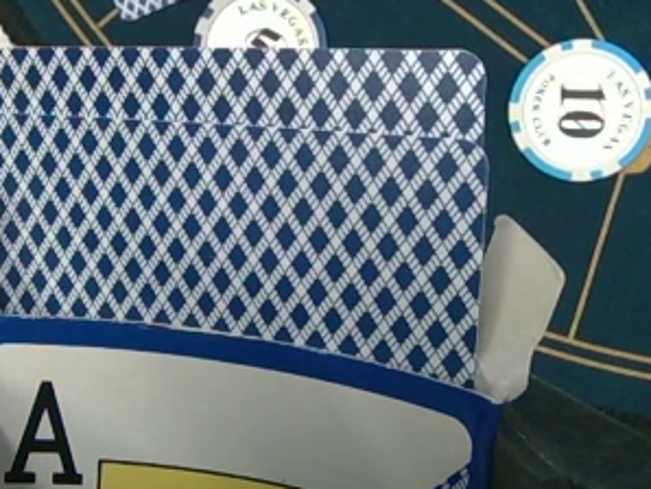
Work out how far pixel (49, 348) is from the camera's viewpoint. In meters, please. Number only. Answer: 0.101
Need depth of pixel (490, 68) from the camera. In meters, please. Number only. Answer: 0.248
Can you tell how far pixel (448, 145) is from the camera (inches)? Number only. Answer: 3.7
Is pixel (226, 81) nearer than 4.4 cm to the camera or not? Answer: nope
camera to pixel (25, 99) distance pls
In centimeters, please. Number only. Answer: 10.4
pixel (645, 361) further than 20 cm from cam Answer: yep
